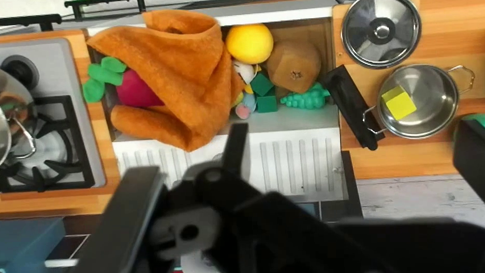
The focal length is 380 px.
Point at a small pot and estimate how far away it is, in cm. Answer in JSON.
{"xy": [426, 82], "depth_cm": 50.6}
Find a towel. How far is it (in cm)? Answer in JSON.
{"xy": [173, 52], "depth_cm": 49.4}
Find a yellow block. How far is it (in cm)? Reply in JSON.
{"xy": [401, 108], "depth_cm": 49.3}
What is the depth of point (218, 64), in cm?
52.3
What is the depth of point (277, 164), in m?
0.56
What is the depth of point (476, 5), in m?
0.47
